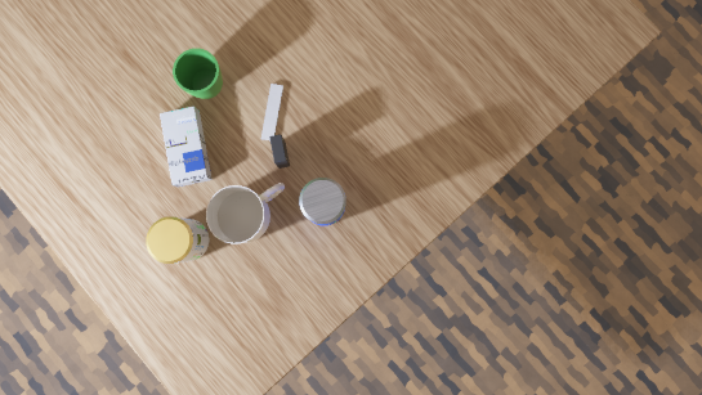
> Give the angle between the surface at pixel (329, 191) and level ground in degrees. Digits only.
1
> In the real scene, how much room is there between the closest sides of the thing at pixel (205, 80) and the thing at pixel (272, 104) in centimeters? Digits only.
7.7
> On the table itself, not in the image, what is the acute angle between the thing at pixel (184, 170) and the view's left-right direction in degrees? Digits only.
78
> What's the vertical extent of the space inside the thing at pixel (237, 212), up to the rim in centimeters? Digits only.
8.1
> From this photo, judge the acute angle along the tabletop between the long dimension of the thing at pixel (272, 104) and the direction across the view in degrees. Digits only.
81
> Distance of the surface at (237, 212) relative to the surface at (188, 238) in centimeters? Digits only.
13.1
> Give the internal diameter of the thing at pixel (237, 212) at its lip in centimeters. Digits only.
8.2
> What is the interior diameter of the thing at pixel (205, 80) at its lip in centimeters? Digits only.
6.2
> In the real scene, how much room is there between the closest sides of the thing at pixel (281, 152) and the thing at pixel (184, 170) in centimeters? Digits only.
10.9
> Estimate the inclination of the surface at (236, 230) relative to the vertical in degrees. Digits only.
89
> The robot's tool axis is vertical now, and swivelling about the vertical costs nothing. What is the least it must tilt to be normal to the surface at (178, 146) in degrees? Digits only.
0
